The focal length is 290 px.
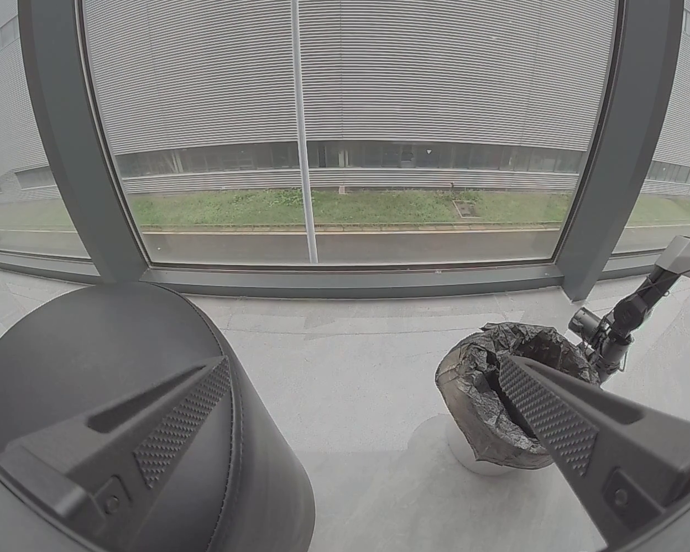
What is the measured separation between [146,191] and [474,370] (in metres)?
0.937

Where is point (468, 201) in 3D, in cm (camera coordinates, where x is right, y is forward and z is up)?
(34.6, 73.6, 20.0)

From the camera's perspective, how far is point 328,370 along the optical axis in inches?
27.05

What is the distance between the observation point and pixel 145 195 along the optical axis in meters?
0.745

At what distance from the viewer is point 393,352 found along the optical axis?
71.6cm

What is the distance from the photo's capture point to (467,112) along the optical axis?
0.574 m

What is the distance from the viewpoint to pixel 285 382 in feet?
2.183

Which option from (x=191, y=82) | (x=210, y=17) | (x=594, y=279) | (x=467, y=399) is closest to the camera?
(x=467, y=399)

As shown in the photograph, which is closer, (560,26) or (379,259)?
(560,26)

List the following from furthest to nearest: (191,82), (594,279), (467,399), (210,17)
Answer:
(594,279) → (191,82) → (210,17) → (467,399)

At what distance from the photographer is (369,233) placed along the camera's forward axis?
809mm

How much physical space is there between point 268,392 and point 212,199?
0.529 meters

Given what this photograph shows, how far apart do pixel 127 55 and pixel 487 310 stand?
120.7 centimetres

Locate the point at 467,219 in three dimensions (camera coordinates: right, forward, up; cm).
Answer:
(35.7, 77.3, 15.7)

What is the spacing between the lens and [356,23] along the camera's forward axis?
45.5cm

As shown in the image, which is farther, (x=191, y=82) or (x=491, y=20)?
(x=191, y=82)

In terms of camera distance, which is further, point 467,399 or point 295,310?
point 295,310

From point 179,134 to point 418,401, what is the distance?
0.872 metres

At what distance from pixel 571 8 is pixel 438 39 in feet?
1.228

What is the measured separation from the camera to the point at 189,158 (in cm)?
67.0

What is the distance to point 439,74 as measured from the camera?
52.0cm

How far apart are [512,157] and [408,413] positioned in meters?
0.685

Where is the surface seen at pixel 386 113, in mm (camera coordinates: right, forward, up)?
(96, 588, 375)
